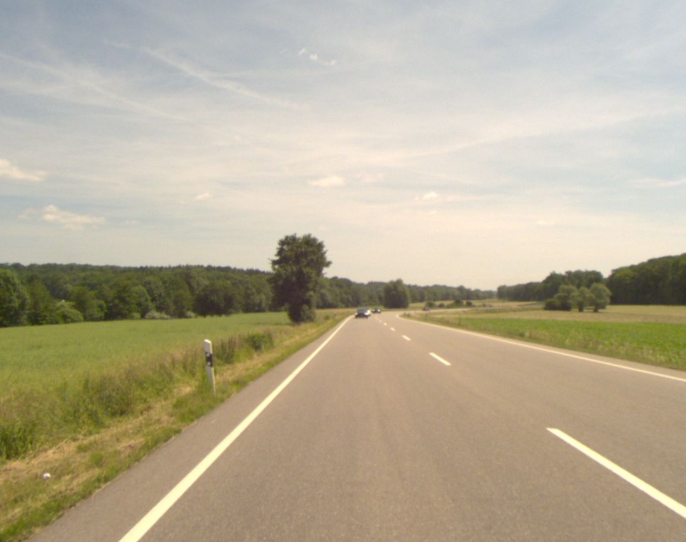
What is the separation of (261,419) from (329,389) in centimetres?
326

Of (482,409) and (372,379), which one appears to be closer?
(482,409)

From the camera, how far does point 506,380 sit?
12216mm

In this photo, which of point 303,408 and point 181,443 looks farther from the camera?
point 303,408

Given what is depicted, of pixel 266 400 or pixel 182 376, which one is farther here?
pixel 182 376

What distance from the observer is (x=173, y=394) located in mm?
12742

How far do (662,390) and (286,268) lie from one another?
5418 centimetres

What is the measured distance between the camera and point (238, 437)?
7441mm

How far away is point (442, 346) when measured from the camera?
75.6 ft

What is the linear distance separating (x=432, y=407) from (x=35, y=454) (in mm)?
5768

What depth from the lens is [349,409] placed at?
30.3 ft

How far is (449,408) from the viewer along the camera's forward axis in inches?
364

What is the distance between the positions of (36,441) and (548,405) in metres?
7.60

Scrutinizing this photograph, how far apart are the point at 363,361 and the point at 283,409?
8166 mm

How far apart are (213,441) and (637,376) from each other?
9.46 meters

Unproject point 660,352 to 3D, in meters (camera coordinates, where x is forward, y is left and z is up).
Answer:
(33.34, -18.76, -4.79)

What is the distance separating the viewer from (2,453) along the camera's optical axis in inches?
282

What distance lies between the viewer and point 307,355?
19661 millimetres

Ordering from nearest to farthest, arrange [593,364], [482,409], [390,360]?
[482,409], [593,364], [390,360]

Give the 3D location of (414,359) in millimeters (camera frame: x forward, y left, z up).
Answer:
(17671, -2247, -2727)

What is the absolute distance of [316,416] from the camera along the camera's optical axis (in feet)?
29.2

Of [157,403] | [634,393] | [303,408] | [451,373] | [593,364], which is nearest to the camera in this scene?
[303,408]

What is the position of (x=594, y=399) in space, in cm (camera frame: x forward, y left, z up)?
(964, -432, -219)
